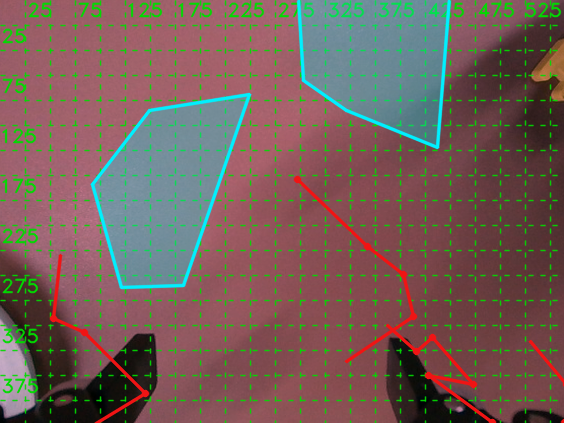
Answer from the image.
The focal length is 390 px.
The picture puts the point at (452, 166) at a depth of 26cm.
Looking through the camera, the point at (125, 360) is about 13cm away.
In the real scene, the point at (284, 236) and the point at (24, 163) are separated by 17cm, point to point.
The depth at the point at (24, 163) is 24cm.
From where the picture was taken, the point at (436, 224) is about 27cm away.
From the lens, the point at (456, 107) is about 25cm away.
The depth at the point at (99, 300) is 26cm.
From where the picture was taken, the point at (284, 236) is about 26cm away.
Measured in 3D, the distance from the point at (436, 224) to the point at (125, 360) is 22cm.
